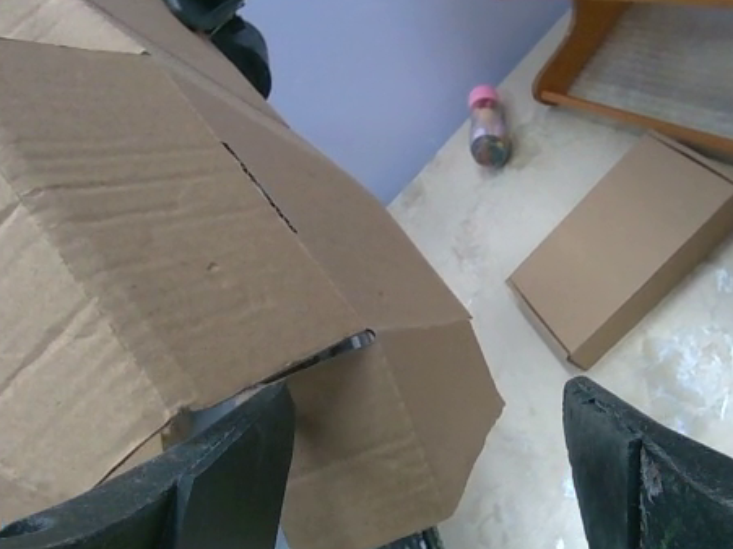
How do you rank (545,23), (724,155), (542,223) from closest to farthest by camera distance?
(724,155), (542,223), (545,23)

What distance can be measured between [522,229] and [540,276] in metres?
0.115

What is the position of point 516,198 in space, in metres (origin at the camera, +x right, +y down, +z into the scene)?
(0.177, -0.089, 0.746)

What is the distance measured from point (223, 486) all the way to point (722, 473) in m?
0.071

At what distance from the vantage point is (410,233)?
2.907 feet

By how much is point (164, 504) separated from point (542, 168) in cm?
71.2

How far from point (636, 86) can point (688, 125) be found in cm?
10.4

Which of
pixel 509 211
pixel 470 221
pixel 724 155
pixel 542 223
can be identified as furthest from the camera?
pixel 470 221

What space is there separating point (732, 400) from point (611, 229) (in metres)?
0.190

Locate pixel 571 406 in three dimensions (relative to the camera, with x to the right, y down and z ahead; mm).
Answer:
(44, 28, 132)

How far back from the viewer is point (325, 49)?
2.807 feet

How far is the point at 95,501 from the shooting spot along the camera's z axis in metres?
0.078

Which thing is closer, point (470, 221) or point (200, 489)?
point (200, 489)

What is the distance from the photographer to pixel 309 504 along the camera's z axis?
15.1 centimetres

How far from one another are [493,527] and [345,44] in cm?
62.3

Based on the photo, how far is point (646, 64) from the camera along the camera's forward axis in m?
0.685

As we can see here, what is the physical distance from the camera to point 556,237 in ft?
2.023

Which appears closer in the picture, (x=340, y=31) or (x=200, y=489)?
(x=200, y=489)

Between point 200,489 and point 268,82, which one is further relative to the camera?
point 268,82

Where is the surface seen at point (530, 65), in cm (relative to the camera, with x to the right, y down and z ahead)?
(22.1, -27.9, 85.3)

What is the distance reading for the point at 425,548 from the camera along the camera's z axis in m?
0.594

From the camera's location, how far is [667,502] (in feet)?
0.254

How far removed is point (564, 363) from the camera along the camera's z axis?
57.8 centimetres
